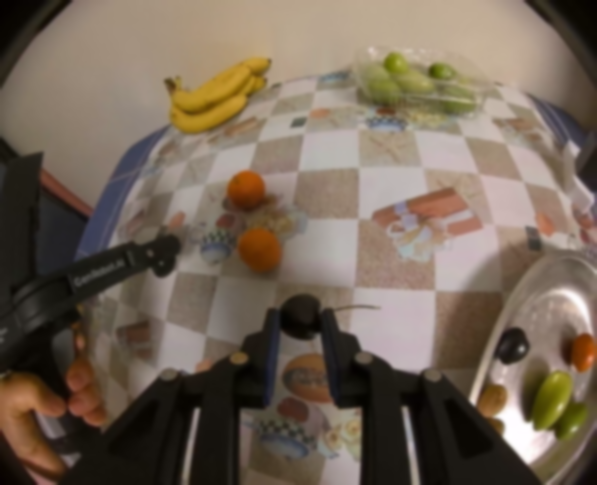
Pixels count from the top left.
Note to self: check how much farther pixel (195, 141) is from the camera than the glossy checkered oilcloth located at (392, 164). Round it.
Roughly 15 cm.
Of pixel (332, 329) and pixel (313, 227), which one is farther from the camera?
Pixel (313, 227) lies farther out.
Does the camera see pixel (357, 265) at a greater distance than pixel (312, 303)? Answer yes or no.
yes
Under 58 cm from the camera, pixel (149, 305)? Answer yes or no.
yes
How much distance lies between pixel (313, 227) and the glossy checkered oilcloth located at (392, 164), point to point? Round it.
Roughly 11 cm in a straight line.
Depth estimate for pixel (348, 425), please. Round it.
I'd estimate 14 cm.
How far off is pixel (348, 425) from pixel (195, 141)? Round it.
My estimate is 46 cm.
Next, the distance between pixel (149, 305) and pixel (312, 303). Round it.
The distance is about 23 cm.
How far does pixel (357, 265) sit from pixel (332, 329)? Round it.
Straight line: 10 cm.
